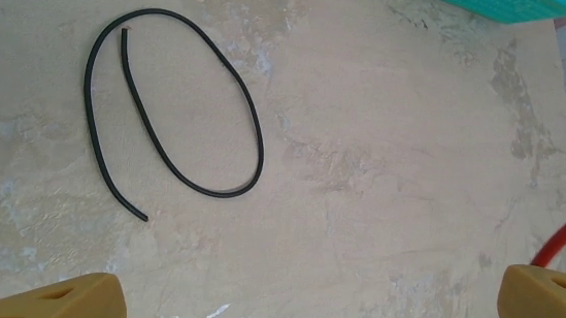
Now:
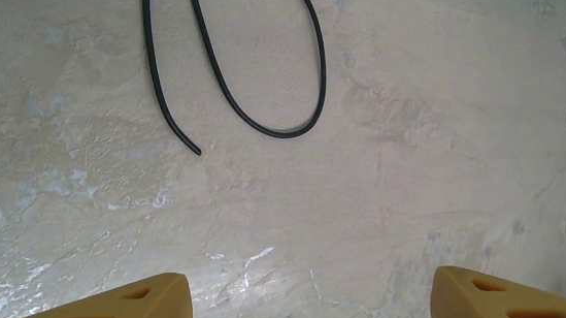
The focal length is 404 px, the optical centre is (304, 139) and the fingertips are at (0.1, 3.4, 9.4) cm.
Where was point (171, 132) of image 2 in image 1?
[118, 203]
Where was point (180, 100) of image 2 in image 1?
[125, 173]
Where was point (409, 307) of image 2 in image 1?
out of view
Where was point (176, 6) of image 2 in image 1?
[116, 93]
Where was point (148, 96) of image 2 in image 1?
[94, 173]
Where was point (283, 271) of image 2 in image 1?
out of view
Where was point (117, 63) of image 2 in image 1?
[62, 147]
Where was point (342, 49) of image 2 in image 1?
[275, 112]
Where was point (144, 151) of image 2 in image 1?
[93, 223]
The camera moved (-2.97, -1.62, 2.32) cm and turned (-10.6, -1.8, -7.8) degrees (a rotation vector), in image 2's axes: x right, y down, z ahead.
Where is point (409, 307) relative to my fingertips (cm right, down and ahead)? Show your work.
Match in image 1: out of view, so can't triangulate
Depth by eye ≈ 31.1 cm
Right of the camera = (x - centre x) * depth / focal length = (409 - 304) * 31.1 / 404 = 8.1 cm
Down from the camera = (y - centre y) * depth / focal length = (307 - 139) * 31.1 / 404 = 12.9 cm
From the fingertips = (right, down, depth) - fingertips = (8.1, 12.9, 31.1) - (0.1, 3.4, 9.4) = (8.0, 9.5, 21.7) cm
Between the fingers? no
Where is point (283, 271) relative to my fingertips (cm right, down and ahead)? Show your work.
Match in image 1: out of view, so can't triangulate
Depth by eye ≈ 24.0 cm
Right of the camera = (x - centre x) * depth / focal length = (283 - 304) * 24.0 / 404 = -1.2 cm
Down from the camera = (y - centre y) * depth / focal length = (271 - 139) * 24.0 / 404 = 7.8 cm
From the fingertips = (right, down, depth) - fingertips = (-1.2, 7.8, 24.0) - (0.1, 3.4, 9.4) = (-1.3, 4.4, 14.6) cm
Between the fingers? no
